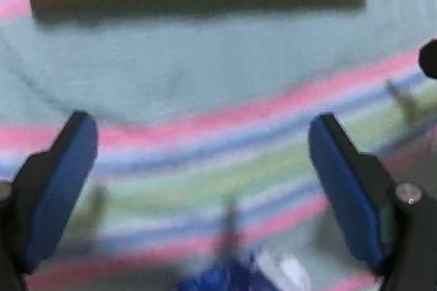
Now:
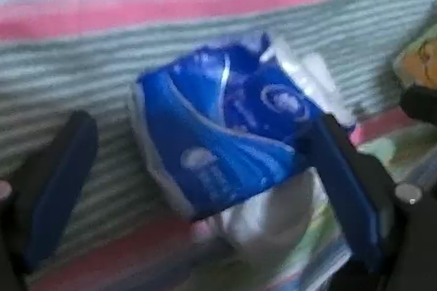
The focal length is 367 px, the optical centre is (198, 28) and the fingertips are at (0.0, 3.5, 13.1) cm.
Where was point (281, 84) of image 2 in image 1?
[261, 286]
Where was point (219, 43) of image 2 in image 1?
[223, 261]
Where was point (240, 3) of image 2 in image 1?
[237, 238]
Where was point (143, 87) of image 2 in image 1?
out of view
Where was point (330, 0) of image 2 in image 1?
[302, 221]
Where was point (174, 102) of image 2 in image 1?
out of view
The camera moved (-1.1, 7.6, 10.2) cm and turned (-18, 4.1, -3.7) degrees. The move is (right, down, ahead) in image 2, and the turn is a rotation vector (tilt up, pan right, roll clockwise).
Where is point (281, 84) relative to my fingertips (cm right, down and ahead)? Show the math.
Match in image 1: (261, 286)
Lens distortion: too large to triangulate
Estimated depth ≈ 12.1 cm
Right of the camera = (x − centre x) × depth ÷ focal length = (281 − 198) × 12.1 ÷ 367 = 2.7 cm
Down from the camera = (y − centre y) × depth ÷ focal length = (84 − 28) × 12.1 ÷ 367 = 1.8 cm
Offset = (right, down, depth) − fingertips = (2.7, 1.8, 12.1) − (0.0, 3.5, 13.1) = (2.7, -1.7, -1.0) cm
Between the fingers? maybe
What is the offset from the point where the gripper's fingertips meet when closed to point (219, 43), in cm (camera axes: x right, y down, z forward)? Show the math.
Match in image 1: (223, 261)
Lens distortion: too large to triangulate
Estimated depth ≈ 13.5 cm
Right of the camera = (x − centre x) × depth ÷ focal length = (219 − 198) × 13.5 ÷ 367 = 0.8 cm
Down from the camera = (y − centre y) × depth ÷ focal length = (43 − 28) × 13.5 ÷ 367 = 0.6 cm
Offset = (right, down, depth) − fingertips = (0.8, 0.6, 13.5) − (0.0, 3.5, 13.1) = (0.8, -2.9, 0.4) cm
Between the fingers? no
